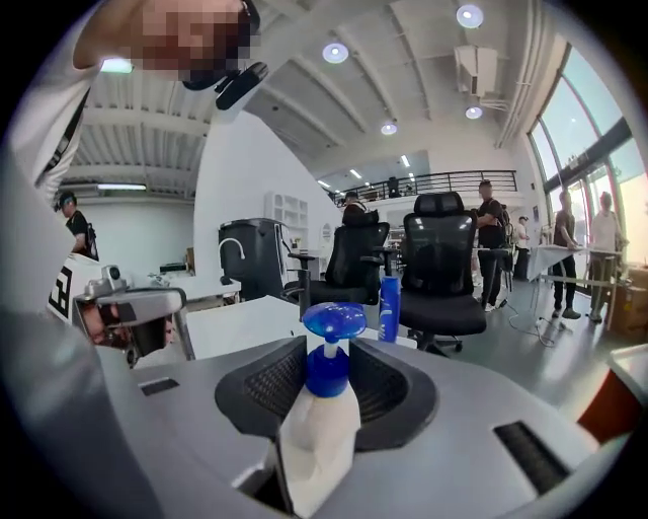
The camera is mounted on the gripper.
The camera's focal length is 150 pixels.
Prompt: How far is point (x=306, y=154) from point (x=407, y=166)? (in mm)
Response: 4837 millimeters.

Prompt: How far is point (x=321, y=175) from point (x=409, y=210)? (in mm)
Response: 4496 millimeters.

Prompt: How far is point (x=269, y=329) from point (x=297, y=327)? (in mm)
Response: 88 millimeters.

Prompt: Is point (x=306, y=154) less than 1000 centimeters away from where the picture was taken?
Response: Yes.

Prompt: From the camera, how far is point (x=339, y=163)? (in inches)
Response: 249.5 inches.

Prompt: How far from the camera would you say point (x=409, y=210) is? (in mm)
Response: 5118 millimeters.

